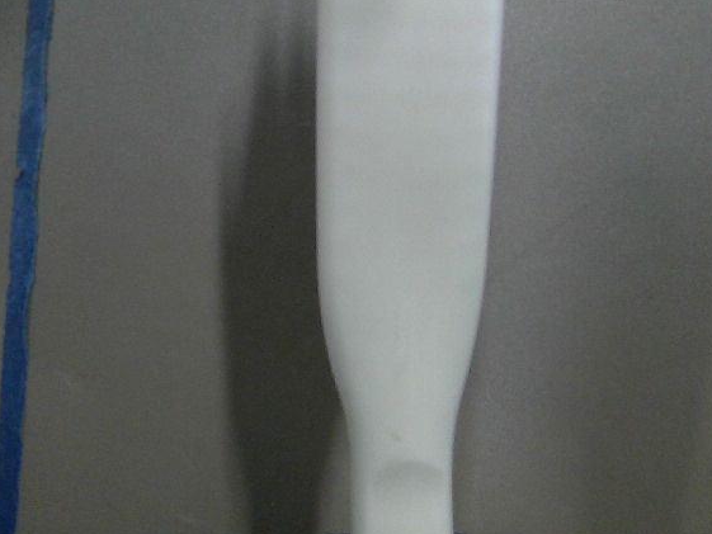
**What's the distance from my viewpoint to point (330, 411) in millimetres?**
226 millimetres

**What's the distance from my viewpoint to point (216, 259) in millimetres?**
221 millimetres

**What's the distance from my viewpoint to point (291, 149) in millimetres?**
221 millimetres

**What's the distance from my viewpoint to point (584, 190) in millimetres?**
229 millimetres

**What's the distance from my viewpoint to point (402, 33) in millimetres?**
111 millimetres

